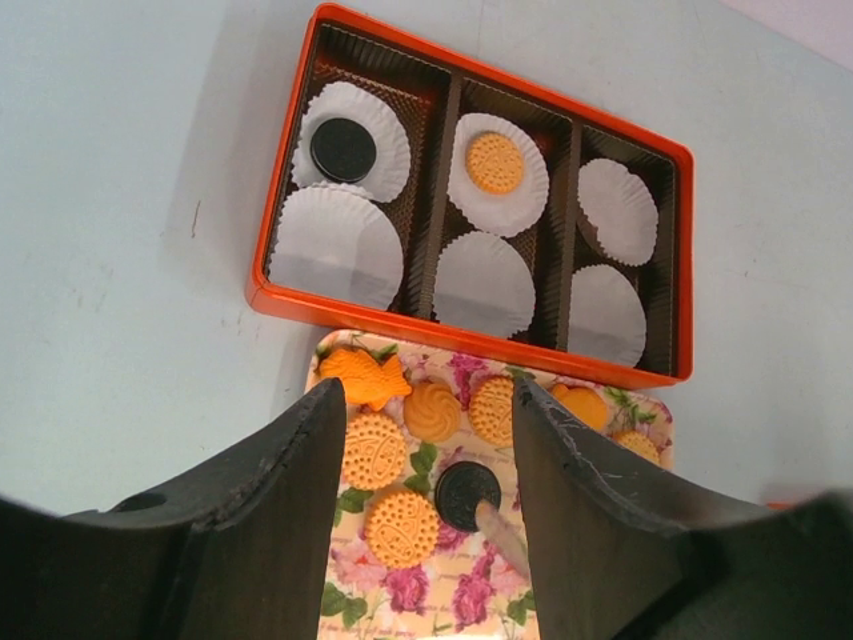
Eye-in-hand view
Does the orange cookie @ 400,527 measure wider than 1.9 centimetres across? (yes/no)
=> Yes.
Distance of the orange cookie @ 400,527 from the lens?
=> Approximately 36.2 centimetres.
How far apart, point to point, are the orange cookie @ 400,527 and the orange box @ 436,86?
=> Approximately 31.0 centimetres.
